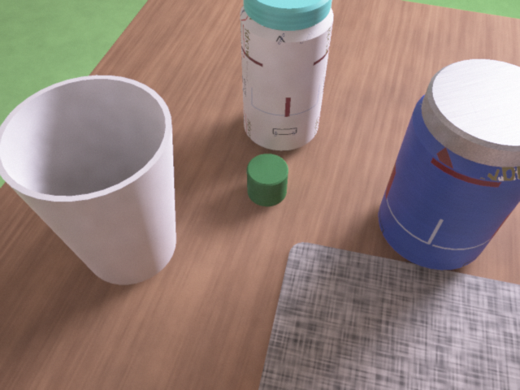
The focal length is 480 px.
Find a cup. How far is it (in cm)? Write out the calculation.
Location: (93, 156)
Edge pixels: (83, 77), (90, 269)
Size in pixels = sqrt((90 - 83)^2 + (269 - 77)^2) = 192 px
Physical size: about 11.3 cm
Depth = focal length * physical size / size in pixels = 480 * 11.3 / 192 = 28.2 cm
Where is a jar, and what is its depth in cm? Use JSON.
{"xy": [456, 166], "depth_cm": 23.5}
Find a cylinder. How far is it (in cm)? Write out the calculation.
Location: (267, 179)
Edge pixels: (267, 153), (267, 205)
Size in pixels = 205 - 153 = 52 px
Physical size: about 3.7 cm
Depth = focal length * physical size / size in pixels = 480 * 3.7 / 52 = 34.2 cm
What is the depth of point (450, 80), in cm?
24.4
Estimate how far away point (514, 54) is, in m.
0.45
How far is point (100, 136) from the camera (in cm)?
28.9
